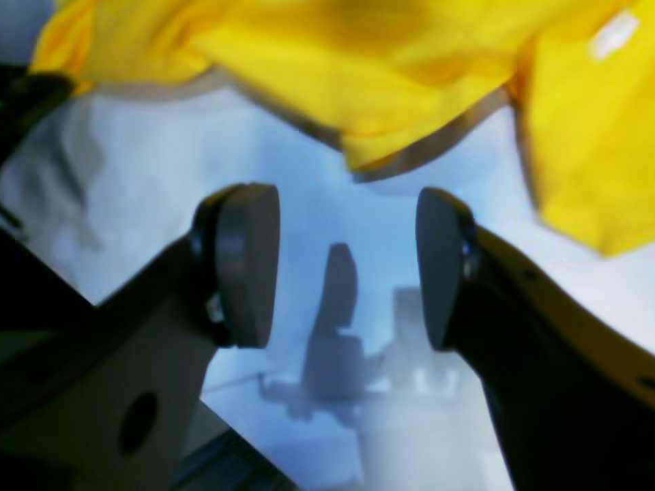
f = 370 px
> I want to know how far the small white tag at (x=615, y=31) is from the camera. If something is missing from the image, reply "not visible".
147 millimeters
